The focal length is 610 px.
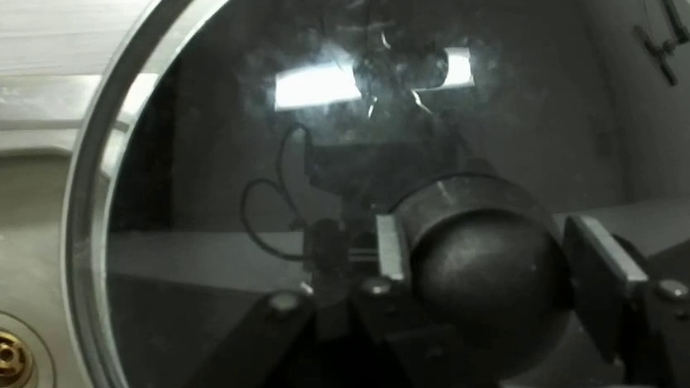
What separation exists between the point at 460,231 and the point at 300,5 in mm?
93

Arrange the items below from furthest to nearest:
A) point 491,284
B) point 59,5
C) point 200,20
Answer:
point 59,5
point 200,20
point 491,284

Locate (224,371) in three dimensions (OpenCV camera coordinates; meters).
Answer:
(-0.020, 0.029, 0.100)

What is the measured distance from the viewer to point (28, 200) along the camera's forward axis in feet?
1.531

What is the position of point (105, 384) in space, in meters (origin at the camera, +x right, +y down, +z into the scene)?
(-0.079, 0.063, 0.205)

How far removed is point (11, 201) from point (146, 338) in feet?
1.049

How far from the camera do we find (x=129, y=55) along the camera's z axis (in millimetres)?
198

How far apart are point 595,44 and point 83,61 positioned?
0.232 m

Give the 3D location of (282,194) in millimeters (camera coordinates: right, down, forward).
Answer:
(-21, 0, 205)

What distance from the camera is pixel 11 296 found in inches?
19.28

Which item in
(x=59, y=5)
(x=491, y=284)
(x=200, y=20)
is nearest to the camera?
(x=491, y=284)

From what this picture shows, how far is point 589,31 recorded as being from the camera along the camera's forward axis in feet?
0.668

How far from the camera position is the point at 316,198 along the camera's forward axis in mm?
205

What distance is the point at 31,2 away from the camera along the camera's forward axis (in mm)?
295

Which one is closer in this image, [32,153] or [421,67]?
[421,67]

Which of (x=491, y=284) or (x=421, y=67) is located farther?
(x=421, y=67)

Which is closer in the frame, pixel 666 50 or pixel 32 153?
pixel 666 50

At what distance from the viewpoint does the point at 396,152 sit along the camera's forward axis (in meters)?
0.202

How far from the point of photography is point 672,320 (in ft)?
0.364

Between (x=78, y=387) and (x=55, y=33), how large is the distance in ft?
1.055

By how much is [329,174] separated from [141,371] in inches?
3.59

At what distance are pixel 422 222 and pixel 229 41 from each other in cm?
8.9

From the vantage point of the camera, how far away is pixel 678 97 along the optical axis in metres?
0.208
